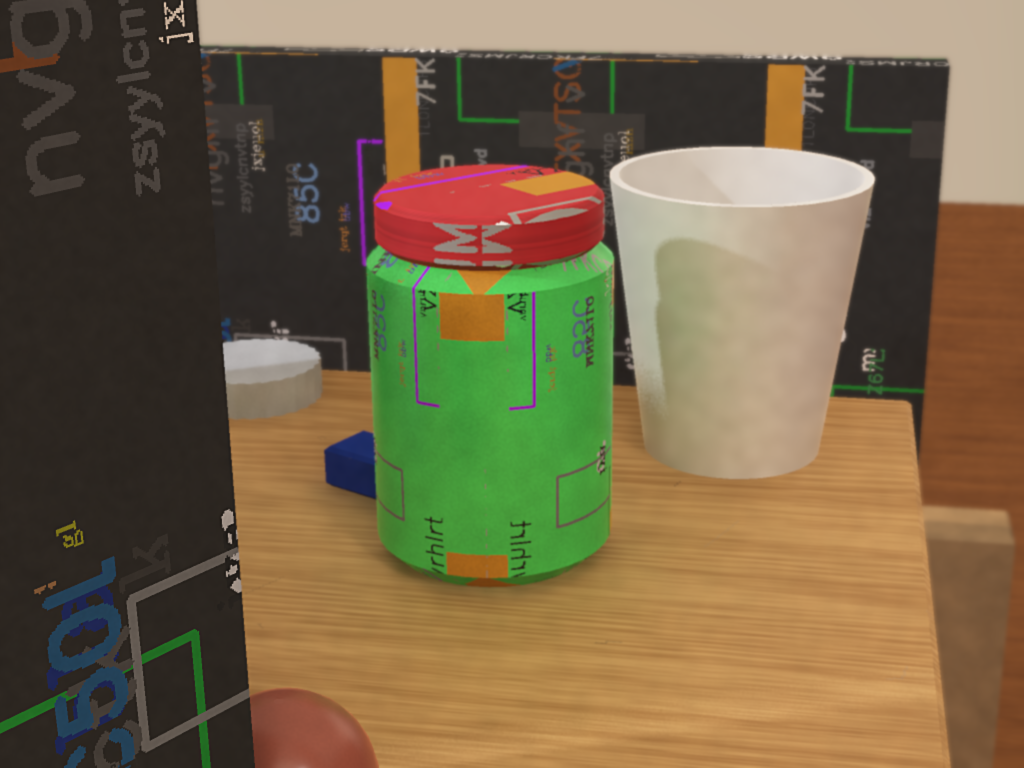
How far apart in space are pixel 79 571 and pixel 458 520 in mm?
197

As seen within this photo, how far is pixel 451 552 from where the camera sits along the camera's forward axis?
46.6 cm

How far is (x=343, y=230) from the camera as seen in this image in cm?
71.3

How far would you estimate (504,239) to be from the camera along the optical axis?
0.436 meters

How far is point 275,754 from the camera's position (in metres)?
0.331

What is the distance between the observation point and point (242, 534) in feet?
1.671

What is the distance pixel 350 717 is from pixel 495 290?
13.4cm

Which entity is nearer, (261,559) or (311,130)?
(261,559)

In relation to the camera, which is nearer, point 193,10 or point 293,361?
point 193,10

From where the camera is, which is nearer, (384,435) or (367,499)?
(384,435)

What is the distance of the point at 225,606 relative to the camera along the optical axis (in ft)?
0.988

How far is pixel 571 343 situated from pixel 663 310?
8.4 centimetres

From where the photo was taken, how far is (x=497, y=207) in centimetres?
44.4

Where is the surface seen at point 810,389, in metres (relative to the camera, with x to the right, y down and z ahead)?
(0.097, 0.002, 0.538)

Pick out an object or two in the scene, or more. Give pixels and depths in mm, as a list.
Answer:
- cup (737,300): 515 mm
- jar (491,372): 446 mm

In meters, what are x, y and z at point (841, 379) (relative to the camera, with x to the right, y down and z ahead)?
(0.138, -0.002, 0.695)

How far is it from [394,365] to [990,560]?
1.297m

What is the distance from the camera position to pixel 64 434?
265 millimetres
